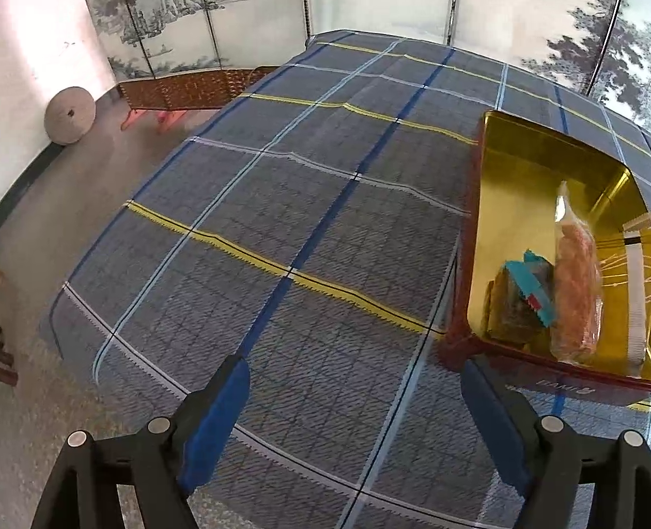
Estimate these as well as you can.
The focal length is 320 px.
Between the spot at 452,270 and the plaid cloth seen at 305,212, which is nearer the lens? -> The spot at 452,270.
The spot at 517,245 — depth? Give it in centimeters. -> About 22.0 centimeters.
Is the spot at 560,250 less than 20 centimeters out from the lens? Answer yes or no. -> Yes.
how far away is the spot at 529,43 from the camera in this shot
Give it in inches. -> About 25.8 inches.
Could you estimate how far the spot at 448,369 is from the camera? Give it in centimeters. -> About 17.5 centimeters.
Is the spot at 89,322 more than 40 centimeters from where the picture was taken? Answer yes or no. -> No.
